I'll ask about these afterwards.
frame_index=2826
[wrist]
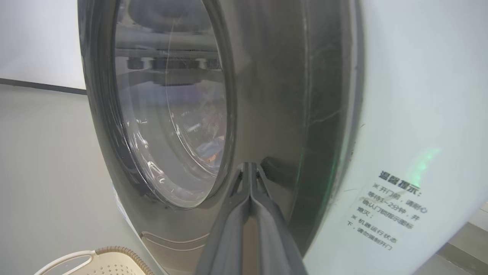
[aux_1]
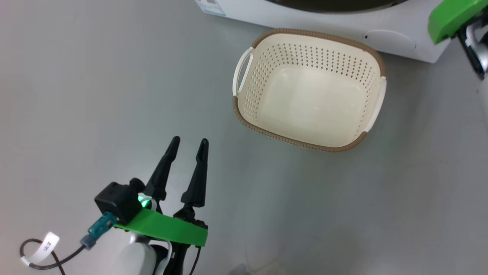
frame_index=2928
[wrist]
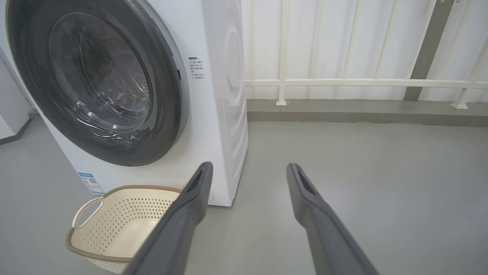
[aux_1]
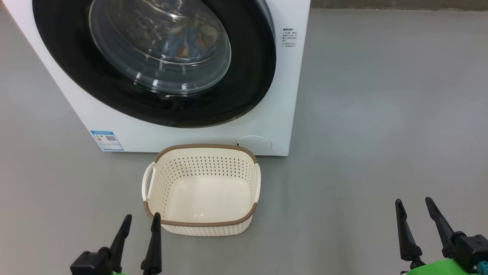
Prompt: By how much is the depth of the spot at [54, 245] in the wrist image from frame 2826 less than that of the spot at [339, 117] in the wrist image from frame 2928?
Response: 74.6 centimetres

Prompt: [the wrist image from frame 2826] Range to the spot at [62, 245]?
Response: around 46.6 centimetres

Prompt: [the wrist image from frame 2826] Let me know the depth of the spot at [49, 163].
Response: around 71.2 centimetres

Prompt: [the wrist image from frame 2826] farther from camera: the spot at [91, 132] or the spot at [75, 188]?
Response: the spot at [91, 132]

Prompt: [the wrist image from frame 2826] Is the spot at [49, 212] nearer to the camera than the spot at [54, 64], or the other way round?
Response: the spot at [49, 212]

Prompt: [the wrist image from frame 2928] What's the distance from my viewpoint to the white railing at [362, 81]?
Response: around 112.6 centimetres

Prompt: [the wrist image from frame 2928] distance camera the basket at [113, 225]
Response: around 57.1 centimetres

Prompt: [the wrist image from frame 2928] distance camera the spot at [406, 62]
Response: around 107.1 centimetres

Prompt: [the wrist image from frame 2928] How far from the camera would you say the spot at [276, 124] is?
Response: around 124.7 centimetres

